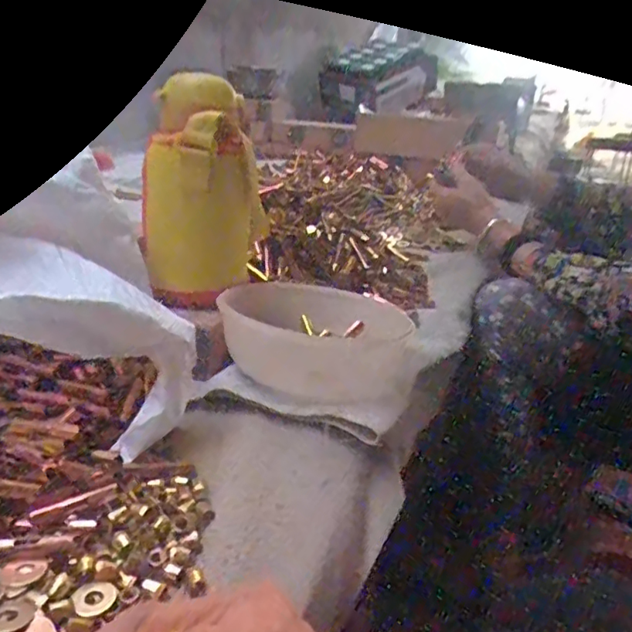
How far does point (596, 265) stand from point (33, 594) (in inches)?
24.16

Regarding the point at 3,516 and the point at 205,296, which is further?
the point at 205,296

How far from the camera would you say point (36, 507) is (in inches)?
12.06

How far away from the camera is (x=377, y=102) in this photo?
5.302 feet

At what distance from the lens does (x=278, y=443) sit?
1.273 ft

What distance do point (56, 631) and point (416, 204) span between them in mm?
842

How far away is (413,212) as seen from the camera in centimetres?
96.2

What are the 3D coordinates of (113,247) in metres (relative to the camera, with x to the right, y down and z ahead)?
(-0.155, -0.052, 0.433)

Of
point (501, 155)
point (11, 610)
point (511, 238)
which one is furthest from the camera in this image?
point (501, 155)

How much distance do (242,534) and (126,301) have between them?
0.157 meters

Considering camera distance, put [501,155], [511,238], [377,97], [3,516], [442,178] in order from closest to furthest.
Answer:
[3,516], [511,238], [442,178], [501,155], [377,97]

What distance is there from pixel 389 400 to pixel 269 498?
0.398 ft

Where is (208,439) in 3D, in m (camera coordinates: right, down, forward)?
(-0.075, 0.085, 0.390)

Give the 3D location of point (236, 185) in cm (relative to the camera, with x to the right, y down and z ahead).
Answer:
(-6.3, -10.4, 44.8)

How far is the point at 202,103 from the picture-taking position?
1.366 feet

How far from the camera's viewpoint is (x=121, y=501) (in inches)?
12.91

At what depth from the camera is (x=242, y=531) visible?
33.0 cm

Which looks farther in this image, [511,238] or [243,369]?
[511,238]

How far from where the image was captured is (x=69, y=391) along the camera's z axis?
1.233 feet

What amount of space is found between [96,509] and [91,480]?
1.9 cm

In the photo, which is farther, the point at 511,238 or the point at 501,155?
the point at 501,155

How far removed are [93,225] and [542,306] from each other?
503 mm

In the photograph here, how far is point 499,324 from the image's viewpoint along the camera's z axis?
68.1 cm
